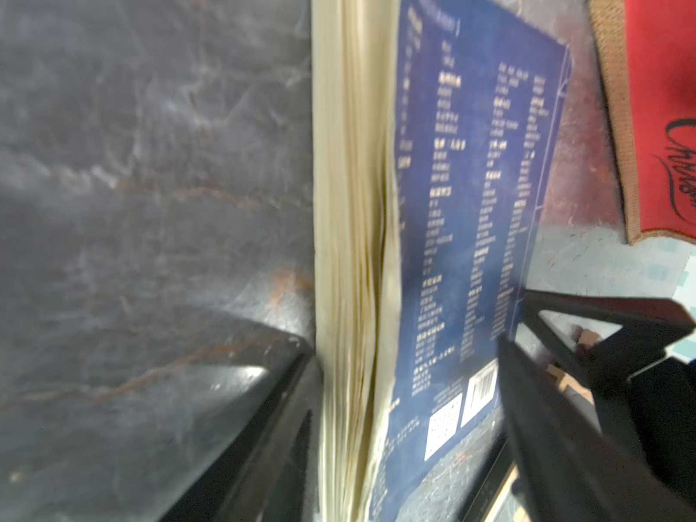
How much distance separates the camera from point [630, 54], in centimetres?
The camera is 17.8cm from point [630, 54].
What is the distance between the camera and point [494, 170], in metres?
About 0.125m.
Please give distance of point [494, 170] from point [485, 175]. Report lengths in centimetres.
I'd say 0.7cm.
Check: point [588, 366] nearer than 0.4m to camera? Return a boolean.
True
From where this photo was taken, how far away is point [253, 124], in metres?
It's roughly 0.074m from the lens.
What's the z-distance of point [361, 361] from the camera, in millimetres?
99mm from the camera.
